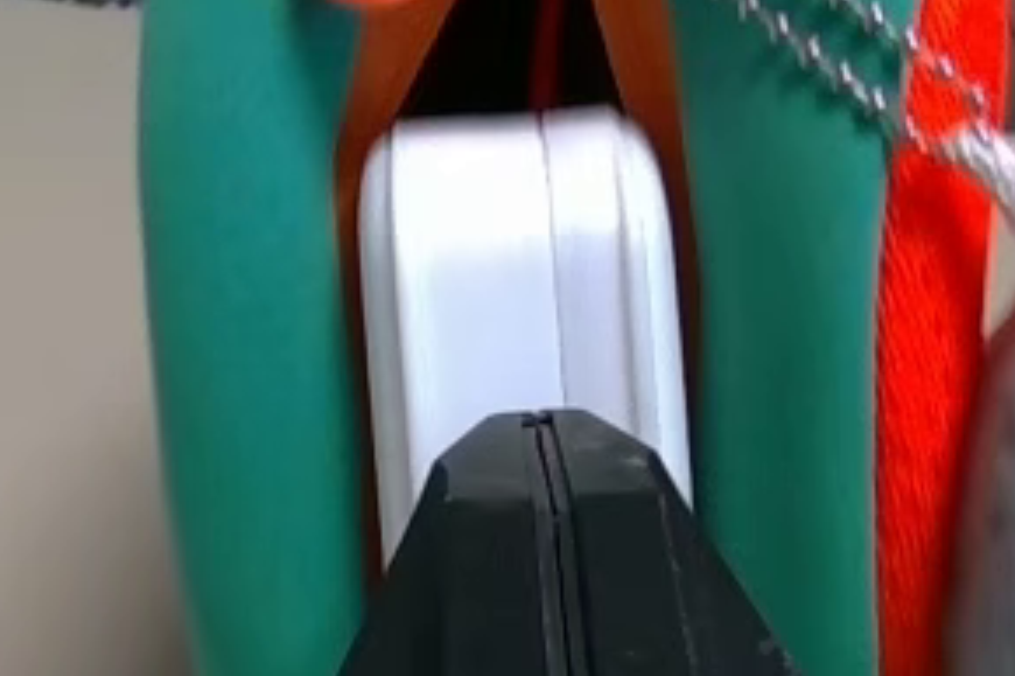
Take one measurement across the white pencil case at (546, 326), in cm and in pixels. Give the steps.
Physical size ≈ 3.1 cm
Edges: (365, 341), (675, 317)
Size in the image = sqrt((675 - 365)^2 + (341 - 317)^2) = 311 px
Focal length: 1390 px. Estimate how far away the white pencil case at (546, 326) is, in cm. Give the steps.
Distance = focal length * physical size / size in the image = 1390 * 3.1 / 311 = 13.9 cm
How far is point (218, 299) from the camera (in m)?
0.142
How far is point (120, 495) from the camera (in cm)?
38.8
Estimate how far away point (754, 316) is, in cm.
13.3
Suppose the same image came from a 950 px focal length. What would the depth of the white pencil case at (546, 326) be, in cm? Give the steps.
Distance = focal length * physical size / size in the image = 950 * 3.1 / 311 = 9.5 cm
